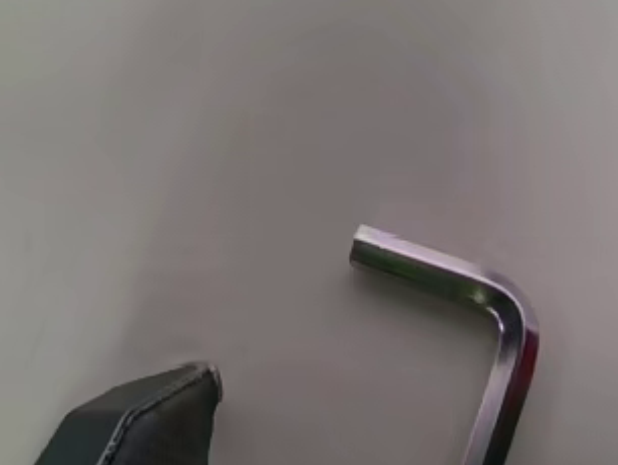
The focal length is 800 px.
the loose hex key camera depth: 3.8 in
